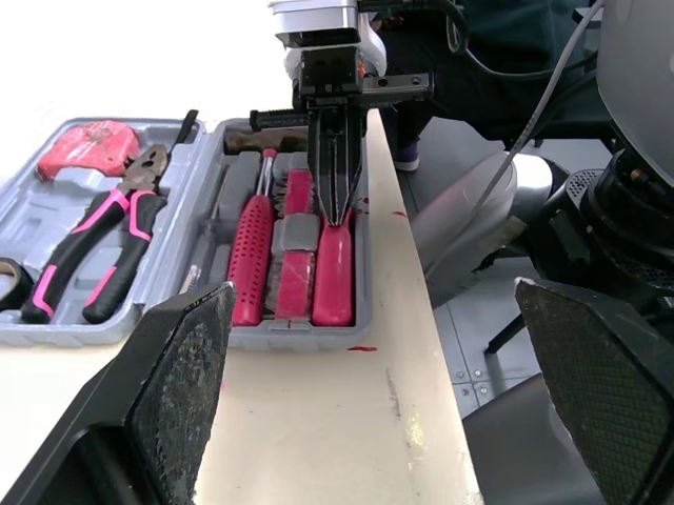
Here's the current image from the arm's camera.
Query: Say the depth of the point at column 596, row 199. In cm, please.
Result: around 29.7 cm
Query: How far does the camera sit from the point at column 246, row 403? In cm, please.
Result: around 19.5 cm
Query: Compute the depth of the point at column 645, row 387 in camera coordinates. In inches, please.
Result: around 2.4 in
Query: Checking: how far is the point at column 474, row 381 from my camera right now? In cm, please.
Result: around 92.6 cm
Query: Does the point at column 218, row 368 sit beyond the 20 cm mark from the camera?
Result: no
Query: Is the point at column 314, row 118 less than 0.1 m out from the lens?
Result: no
